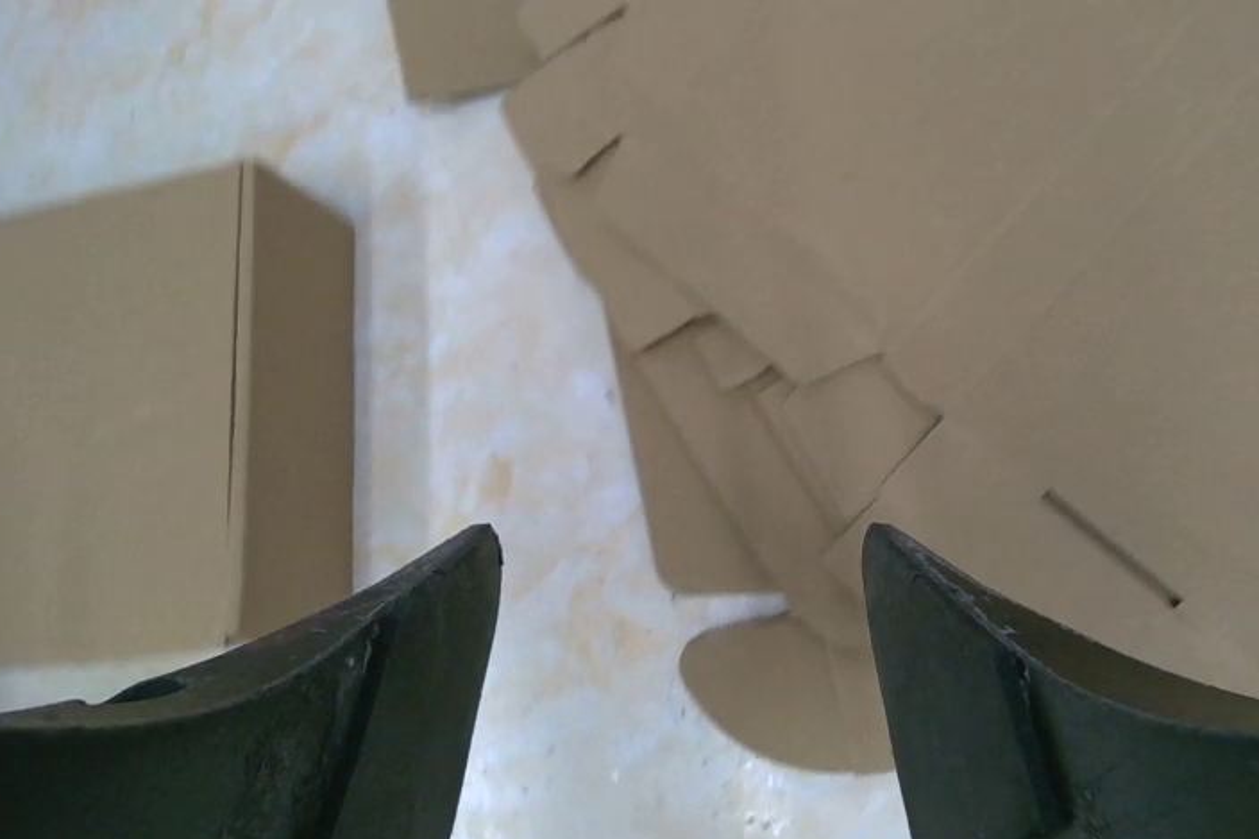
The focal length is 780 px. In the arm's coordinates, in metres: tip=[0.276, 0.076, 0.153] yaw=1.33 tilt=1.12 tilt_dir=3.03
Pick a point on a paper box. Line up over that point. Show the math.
Paper box: pixel (104, 412)
Going straight down, the gripper lands at: (779, 575)
Gap right in the image ≈ -0.244 m
Gap up in the image ≈ 0.059 m
Image right, in the arm's axes = (cos(yaw), sin(yaw)) = (cos(1.33), sin(1.33)) = (0.238, 0.971)
Image up, in the arm's axes = (-sin(yaw), cos(yaw)) = (-0.971, 0.238)
Move = gap right × image right + gap up × image up = -0.244 × (0.238, 0.971) + 0.059 × (-0.971, 0.238) = (-0.115, -0.223) m
Goal = tip + move = (0.276, 0.076) + (-0.115, -0.223) = (0.161, -0.147) m
Distance to move = √((-0.115)² + (-0.223)²) = 0.251 m
Lined up already (within 0.02 m)? 0.251 ≥ 0.02, so no
